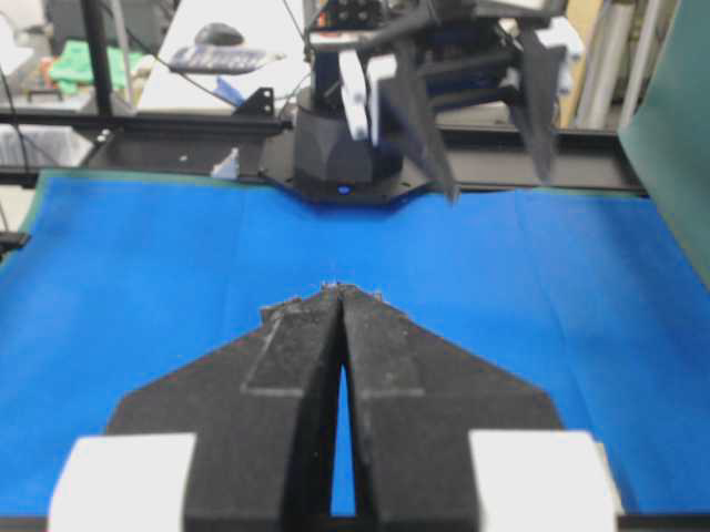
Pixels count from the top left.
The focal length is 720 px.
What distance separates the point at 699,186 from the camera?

Looks like 28.6 inches.

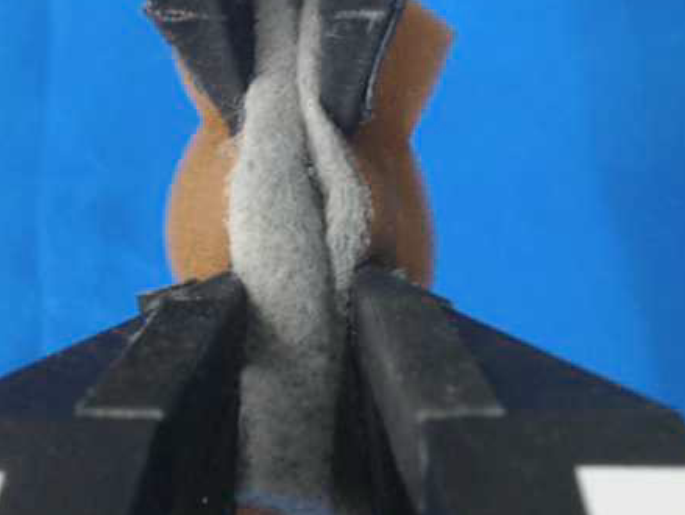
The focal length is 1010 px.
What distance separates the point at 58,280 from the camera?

Looks like 13.8 inches.

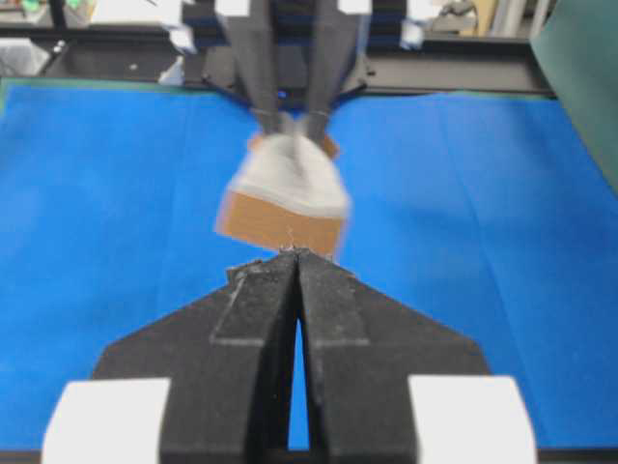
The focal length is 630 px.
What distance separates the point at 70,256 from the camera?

Looks like 21.0 inches.

